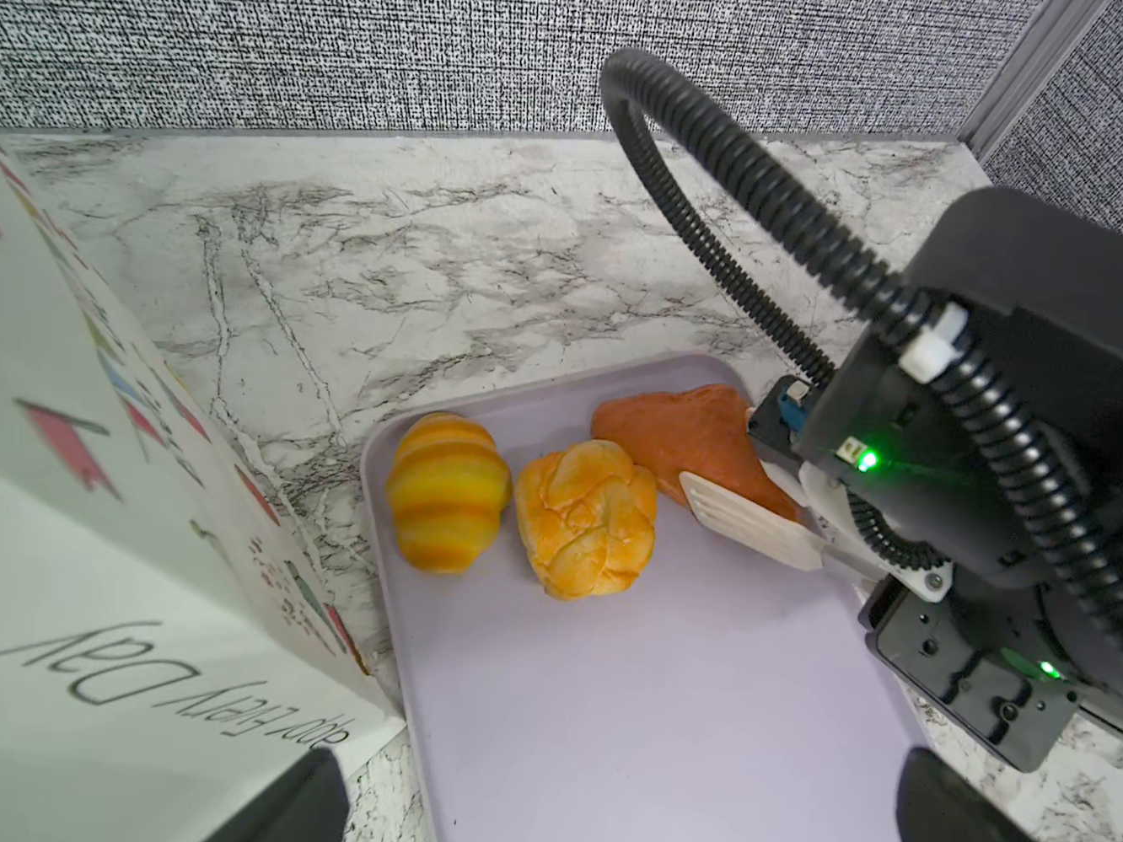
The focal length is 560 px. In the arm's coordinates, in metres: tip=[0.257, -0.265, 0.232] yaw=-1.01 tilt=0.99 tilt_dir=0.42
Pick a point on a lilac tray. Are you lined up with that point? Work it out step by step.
Lilac tray: pixel (661, 742)
Going straight down, the gripper lands at: (521, 793)
Error right in the picture ≈ 0.073 m
Error up in the picture ≈ 0.023 m
Picture right, in the arm's axes = (cos(yaw), sin(yaw)) = (cos(-1.01), sin(-1.01)) = (0.532, -0.847)
Picture up, in the arm's axes = (-sin(yaw), cos(yaw)) = (0.847, 0.532)
Move = error right × picture right + error up × picture up = 0.073 × (0.532, -0.847) + 0.023 × (0.847, 0.532) = (0.058, -0.050) m
Goal = tip + move = (0.257, -0.265) + (0.058, -0.050) = (0.315, -0.315) m
Distance to move = √(0.058² + (-0.050)²) = 0.077 m
Lined up (within 0.02 m)? 0.077 ≥ 0.02, so no
